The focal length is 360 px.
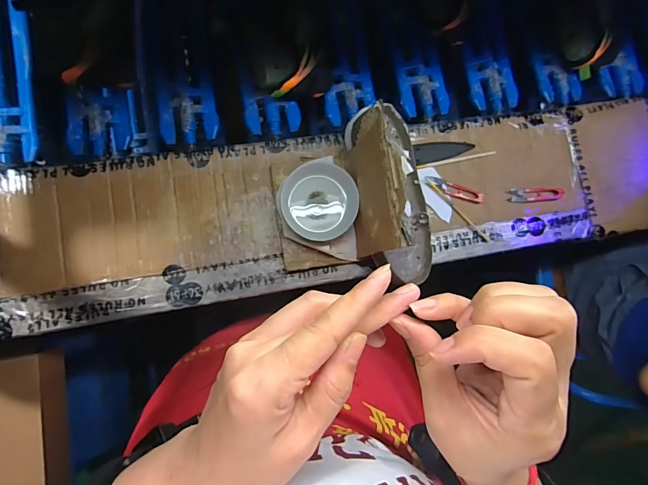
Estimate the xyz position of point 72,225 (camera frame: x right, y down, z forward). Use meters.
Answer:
(-0.370, -0.025, 0.533)

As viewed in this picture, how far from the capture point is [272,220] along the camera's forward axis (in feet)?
1.859

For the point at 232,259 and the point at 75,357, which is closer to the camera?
the point at 232,259

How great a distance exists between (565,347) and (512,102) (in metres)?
0.664

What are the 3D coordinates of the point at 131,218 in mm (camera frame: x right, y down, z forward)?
(-289, -37, 545)

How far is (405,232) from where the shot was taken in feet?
1.749

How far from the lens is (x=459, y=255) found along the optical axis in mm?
605

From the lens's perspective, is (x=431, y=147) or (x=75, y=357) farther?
(x=75, y=357)

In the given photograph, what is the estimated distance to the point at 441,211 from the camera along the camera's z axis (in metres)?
0.602

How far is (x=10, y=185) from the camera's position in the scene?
52.6 centimetres

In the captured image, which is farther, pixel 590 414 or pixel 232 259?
pixel 590 414

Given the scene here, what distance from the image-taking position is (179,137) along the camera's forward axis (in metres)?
0.601

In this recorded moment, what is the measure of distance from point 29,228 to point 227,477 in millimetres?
536

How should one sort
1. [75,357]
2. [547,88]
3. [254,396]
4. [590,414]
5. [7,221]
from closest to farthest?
[254,396] < [7,221] < [547,88] < [75,357] < [590,414]

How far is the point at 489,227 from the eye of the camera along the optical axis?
0.616 metres

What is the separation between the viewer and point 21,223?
1.724 feet

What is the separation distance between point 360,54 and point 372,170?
324 mm

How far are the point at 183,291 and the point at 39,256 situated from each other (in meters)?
0.209

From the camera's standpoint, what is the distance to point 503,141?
0.629 meters

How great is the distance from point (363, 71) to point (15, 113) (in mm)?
582

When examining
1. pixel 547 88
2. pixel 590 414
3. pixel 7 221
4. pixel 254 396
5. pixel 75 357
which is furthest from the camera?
pixel 590 414

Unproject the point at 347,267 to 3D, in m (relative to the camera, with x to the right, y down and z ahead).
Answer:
(0.037, 0.038, 0.578)

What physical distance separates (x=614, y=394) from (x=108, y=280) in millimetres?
1003
